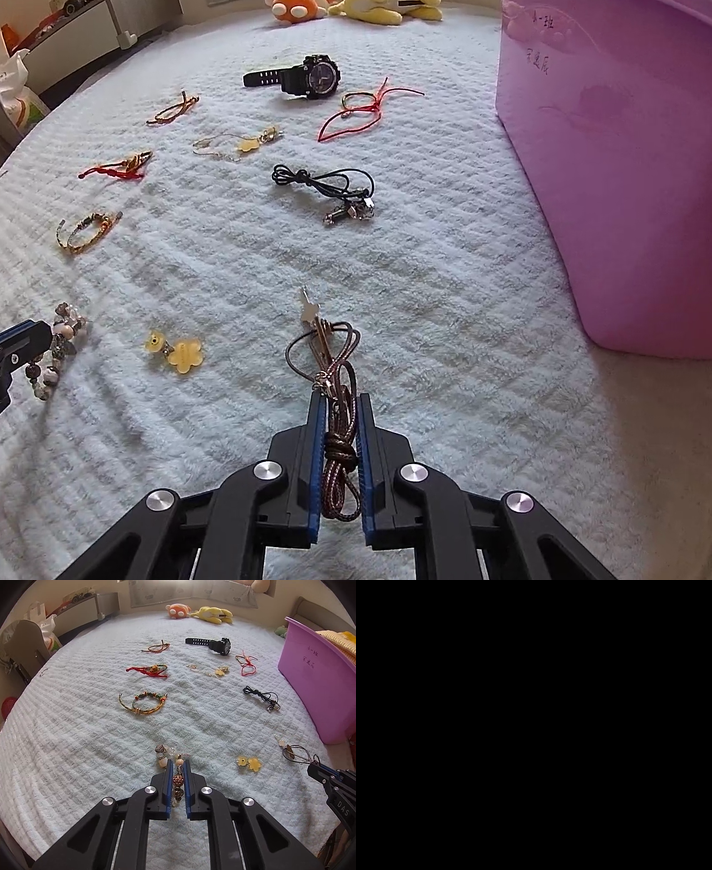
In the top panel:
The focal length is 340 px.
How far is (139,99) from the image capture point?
0.42 metres

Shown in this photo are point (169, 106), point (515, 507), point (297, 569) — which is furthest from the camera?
point (169, 106)

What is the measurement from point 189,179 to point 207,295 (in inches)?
5.22

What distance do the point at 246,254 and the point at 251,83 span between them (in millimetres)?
315

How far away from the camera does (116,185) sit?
0.27 m

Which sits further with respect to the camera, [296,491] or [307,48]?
[307,48]

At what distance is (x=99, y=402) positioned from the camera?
0.14 meters

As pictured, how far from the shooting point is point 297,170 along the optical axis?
243 mm

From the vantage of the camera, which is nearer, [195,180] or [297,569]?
[297,569]

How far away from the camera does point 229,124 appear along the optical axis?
0.30 meters

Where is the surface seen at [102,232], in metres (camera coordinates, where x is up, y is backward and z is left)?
(0.055, -0.226, 0.209)

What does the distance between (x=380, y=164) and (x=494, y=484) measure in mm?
223

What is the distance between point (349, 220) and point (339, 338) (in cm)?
8.3

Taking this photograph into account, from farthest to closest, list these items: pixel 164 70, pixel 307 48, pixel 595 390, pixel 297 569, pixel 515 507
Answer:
pixel 164 70 > pixel 307 48 > pixel 595 390 > pixel 297 569 > pixel 515 507

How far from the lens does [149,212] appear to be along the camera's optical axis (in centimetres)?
23.4

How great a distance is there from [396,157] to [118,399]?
0.834ft

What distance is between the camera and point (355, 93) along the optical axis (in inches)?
13.10

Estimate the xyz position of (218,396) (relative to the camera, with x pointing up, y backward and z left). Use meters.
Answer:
(-0.051, -0.151, 0.067)

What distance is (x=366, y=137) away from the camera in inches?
10.84

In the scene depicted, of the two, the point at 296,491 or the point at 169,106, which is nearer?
the point at 296,491

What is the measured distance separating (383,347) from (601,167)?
0.15 metres

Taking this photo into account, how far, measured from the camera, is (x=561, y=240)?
19.1 cm

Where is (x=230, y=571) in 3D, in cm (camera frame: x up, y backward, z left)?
(-4.8, -4.1, 2.1)
